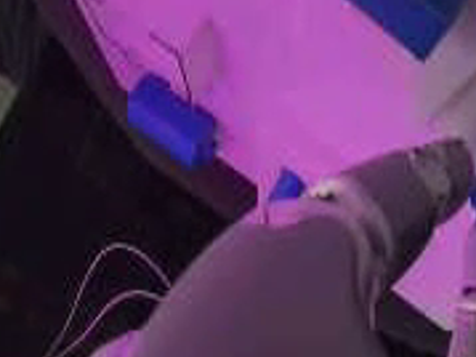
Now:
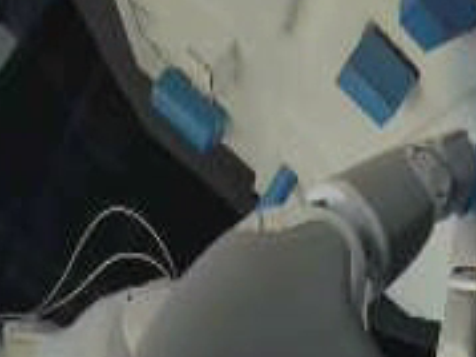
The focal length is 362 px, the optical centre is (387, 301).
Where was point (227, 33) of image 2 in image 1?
[195, 0]
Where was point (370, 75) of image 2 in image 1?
out of view
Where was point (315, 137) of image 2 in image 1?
[321, 123]
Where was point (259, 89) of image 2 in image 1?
[245, 73]
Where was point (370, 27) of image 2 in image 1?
out of view
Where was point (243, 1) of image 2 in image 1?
out of view
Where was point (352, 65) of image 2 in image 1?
out of view
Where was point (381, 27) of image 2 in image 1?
out of view
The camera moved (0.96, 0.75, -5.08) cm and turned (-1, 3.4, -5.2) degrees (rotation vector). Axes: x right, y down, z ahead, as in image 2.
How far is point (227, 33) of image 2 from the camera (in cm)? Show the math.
Match in image 1: (195, 0)
Lens distortion: too large to triangulate
Depth by eye ~ 15.8 cm
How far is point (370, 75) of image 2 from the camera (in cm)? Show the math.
Match in image 1: out of view, so can't triangulate
Depth by eye ~ 10.4 cm
